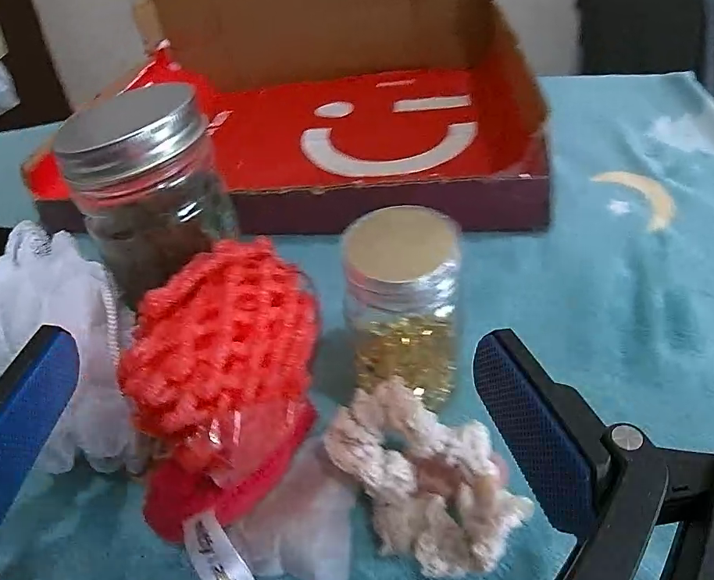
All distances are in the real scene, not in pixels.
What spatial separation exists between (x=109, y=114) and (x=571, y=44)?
1377 mm

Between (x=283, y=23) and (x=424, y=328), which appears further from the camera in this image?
(x=283, y=23)

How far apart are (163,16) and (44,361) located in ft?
1.588

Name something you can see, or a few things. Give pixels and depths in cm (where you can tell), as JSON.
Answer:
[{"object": "open red-lined box", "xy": [395, 143], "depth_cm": 34.9}, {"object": "red mesh puff", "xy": [223, 346]}, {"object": "gold-filled jar", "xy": [403, 299], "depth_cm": 14.6}, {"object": "dark-filled jar", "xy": [153, 197], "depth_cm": 14.7}, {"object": "beige scrunchie", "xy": [426, 486], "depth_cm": 15.1}, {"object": "teal cloth", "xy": [669, 307], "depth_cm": 20.4}]

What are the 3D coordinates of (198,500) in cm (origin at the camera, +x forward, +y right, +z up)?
(13.3, -4.5, -6.7)

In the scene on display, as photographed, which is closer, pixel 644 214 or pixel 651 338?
pixel 651 338

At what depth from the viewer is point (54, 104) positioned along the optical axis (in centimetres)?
144.5

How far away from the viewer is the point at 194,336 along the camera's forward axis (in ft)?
0.405

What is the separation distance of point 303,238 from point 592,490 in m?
0.237

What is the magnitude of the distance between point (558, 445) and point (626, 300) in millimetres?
167

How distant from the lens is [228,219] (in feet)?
0.597

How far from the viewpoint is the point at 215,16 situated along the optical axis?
0.425 meters

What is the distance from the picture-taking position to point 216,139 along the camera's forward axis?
40.0 centimetres

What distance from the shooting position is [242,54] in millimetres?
454

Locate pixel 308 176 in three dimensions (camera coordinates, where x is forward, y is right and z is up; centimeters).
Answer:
(32.9, -3.3, 7.9)

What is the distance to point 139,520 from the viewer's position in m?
0.165

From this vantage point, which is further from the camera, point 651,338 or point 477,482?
point 651,338

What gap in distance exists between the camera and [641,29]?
0.733 m
